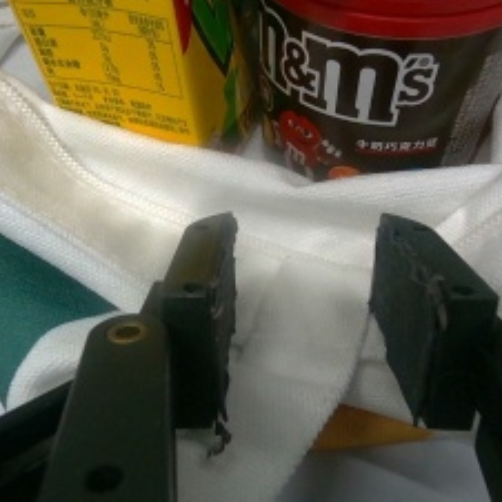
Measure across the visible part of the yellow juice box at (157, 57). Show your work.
True size ≈ 4.9 cm
Edge pixels: (36, 57), (241, 57)
Size in the image = 241 - 36 = 205 px
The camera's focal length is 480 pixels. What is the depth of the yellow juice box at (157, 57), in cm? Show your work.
Depth = focal length × true size / size in the image = 480 × 4.9 / 205 = 11.5 cm
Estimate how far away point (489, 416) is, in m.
0.07
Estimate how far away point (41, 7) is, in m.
0.10
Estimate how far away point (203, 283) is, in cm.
7.2
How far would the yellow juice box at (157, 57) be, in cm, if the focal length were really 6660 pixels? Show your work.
Depth = focal length × true size / size in the image = 6660 × 4.9 / 205 = 159.2 cm
